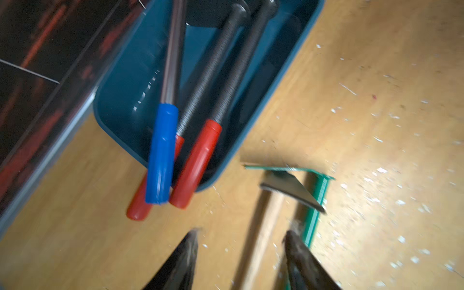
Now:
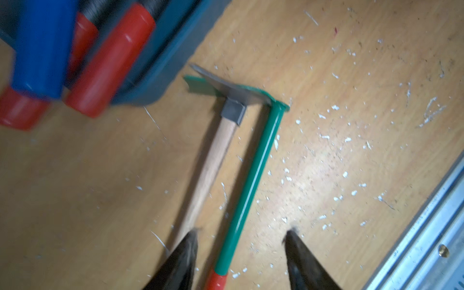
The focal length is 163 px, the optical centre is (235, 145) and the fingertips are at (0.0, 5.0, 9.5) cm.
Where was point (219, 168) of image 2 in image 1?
[272, 233]
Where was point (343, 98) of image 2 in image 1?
[390, 161]
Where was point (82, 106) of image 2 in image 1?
[179, 204]
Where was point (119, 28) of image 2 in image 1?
[200, 142]
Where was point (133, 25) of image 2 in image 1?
[208, 136]
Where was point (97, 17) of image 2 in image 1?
[184, 131]
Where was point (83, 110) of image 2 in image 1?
[179, 206]
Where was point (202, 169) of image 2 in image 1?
[258, 235]
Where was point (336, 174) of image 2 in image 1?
[391, 238]
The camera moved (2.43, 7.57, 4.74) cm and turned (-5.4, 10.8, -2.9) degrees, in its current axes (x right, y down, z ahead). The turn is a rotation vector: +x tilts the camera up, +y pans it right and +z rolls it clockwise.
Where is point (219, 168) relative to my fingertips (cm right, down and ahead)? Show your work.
Same point in image 1: (272, 233)
Lens distortion: small, but non-square pixels can throw off triangulation
Depth: about 22.6 cm
Right of the camera: about -2.2 cm
Down from the camera: about 3.0 cm
Offset = (right, down, depth) - fingertips = (-2.2, 3.0, 22.6) - (0.0, 5.0, 9.5) = (-2.2, -2.0, 13.1) cm
Between the fingers? no
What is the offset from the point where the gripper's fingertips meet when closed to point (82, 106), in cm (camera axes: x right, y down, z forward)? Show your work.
Same point in image 1: (179, 204)
Lens distortion: small, but non-square pixels can throw off triangulation
Depth: about 13.7 cm
Right of the camera: about -12.9 cm
Down from the camera: about -3.1 cm
Offset = (right, down, depth) - fingertips = (-12.9, -3.1, 13.7) - (0.0, 5.0, 9.5) = (-12.9, -8.1, 4.2) cm
Between the fingers? no
